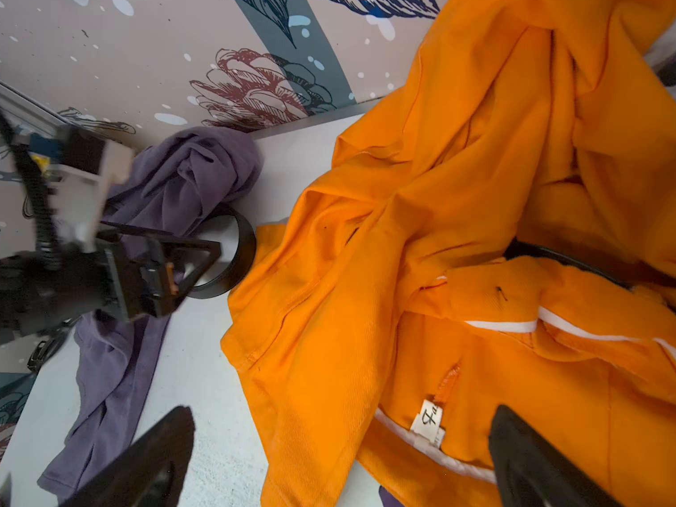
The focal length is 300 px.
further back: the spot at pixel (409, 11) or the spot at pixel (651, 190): The spot at pixel (409, 11)
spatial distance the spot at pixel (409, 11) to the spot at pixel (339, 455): 41.1 centimeters
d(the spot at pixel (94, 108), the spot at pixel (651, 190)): 80.9 centimeters
